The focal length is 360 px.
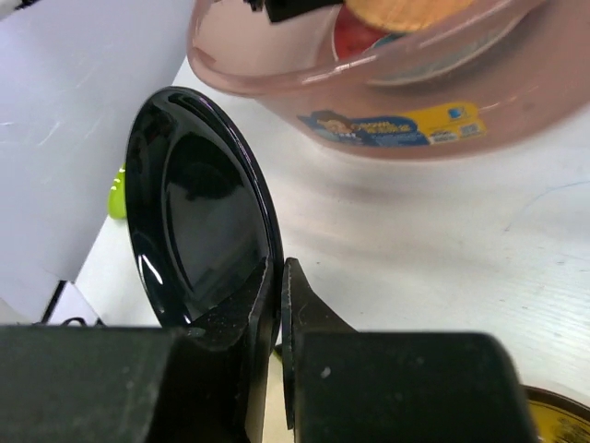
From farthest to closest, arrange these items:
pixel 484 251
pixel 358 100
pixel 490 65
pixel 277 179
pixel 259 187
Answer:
pixel 277 179
pixel 484 251
pixel 358 100
pixel 490 65
pixel 259 187

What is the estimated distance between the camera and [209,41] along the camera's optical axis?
36.1 centimetres

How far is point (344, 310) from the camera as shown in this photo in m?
0.328

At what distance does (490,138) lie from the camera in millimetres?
274

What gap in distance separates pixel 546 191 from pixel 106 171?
770 millimetres

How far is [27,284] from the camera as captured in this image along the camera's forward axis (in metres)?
0.706

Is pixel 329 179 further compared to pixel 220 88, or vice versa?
pixel 329 179

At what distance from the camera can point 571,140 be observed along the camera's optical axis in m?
0.261

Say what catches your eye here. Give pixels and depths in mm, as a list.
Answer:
- bin (415, 91): 224 mm

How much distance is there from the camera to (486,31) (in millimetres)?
169

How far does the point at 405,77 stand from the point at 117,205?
2.049ft

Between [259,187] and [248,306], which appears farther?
[259,187]

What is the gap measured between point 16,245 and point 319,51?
0.655 meters

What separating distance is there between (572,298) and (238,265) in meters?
0.213

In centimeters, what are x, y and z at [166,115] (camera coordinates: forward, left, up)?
(19.5, 7.0, 6.0)

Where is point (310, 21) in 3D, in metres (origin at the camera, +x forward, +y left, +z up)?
(0.496, -0.021, 0.284)

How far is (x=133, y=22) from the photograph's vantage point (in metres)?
0.724

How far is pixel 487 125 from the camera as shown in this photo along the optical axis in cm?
25.5
